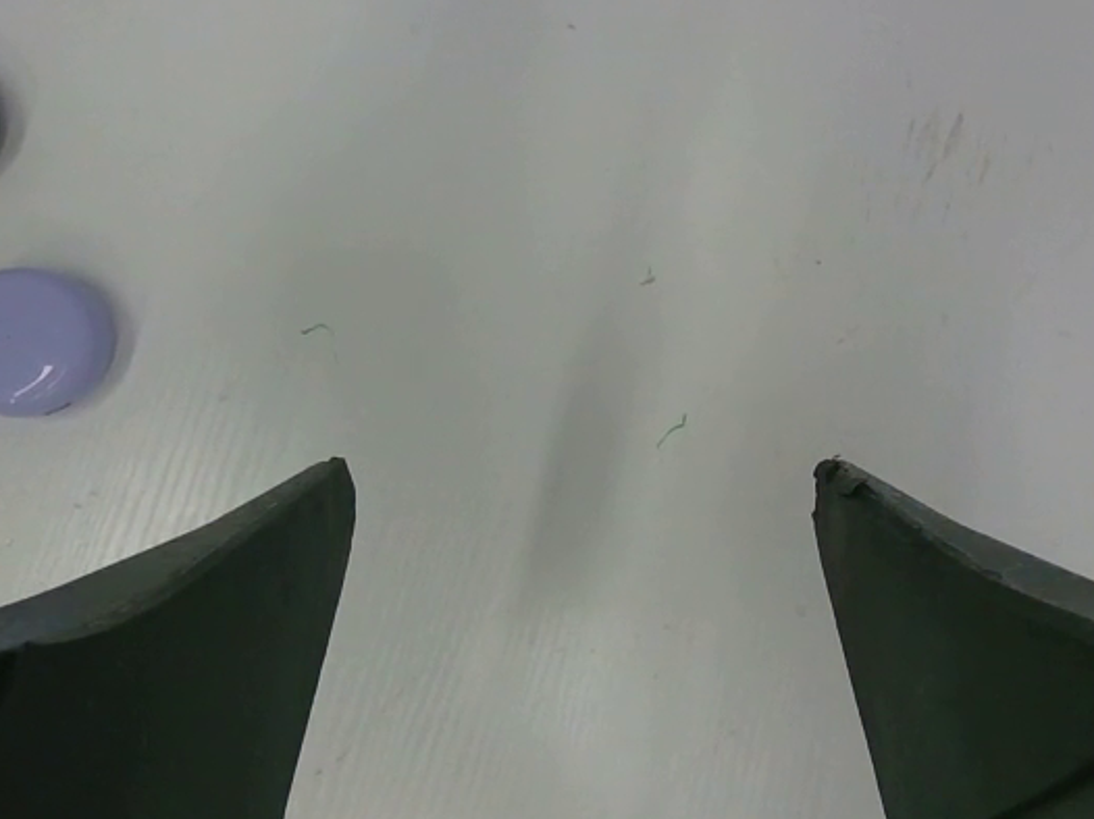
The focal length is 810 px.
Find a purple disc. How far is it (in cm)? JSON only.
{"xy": [25, 335], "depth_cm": 25.5}
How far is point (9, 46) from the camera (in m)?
0.285
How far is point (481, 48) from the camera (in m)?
0.314
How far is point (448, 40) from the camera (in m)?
0.313
